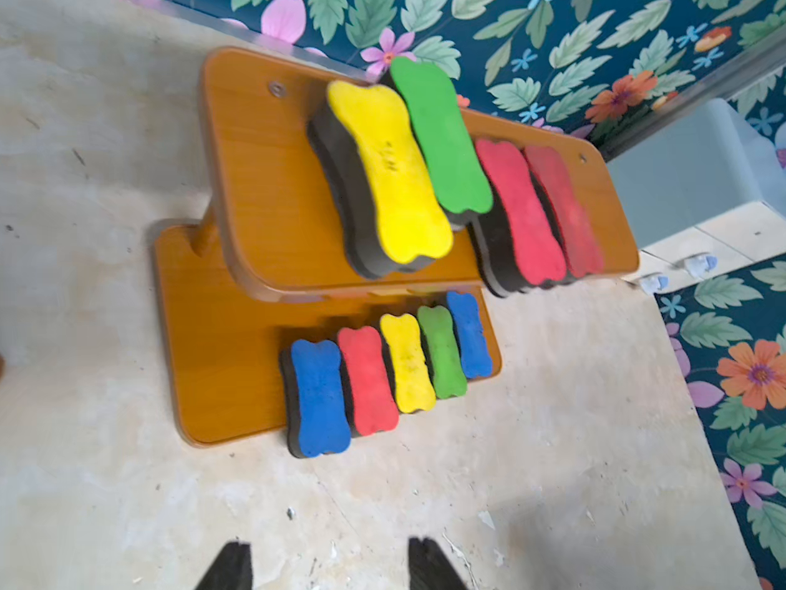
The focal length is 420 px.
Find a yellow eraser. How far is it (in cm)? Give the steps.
Location: (400, 327)
Opposite edges: (398, 316), (417, 409)
Size in the image = sqrt((417 - 398)^2 + (409 - 316)^2) = 95 px
Real size: about 6.7 cm
Distance from the camera = focal length * real size / size in the image = 420 * 6.7 / 95 = 29.6 cm
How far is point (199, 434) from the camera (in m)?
0.246
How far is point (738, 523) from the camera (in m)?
0.605
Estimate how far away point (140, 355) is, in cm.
25.2
